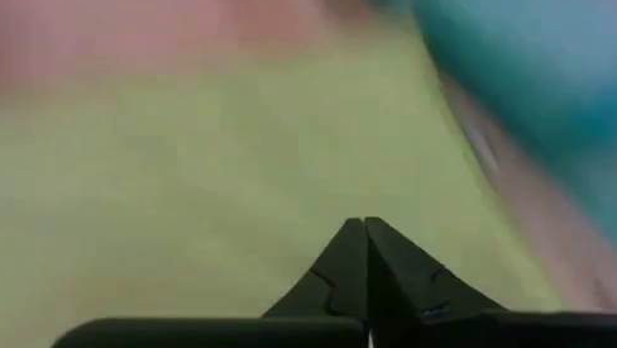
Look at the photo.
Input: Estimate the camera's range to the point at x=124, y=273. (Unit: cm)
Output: Depth: 13.3 cm.
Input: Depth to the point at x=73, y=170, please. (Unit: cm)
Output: The point at x=73, y=170 sits about 14.8 cm away.
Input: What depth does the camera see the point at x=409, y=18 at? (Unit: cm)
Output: It's 19.9 cm away.
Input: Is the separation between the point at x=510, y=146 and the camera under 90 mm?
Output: No
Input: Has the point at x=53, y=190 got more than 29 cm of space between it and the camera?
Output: No
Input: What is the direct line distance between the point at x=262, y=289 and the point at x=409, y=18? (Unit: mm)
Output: Around 146 mm.
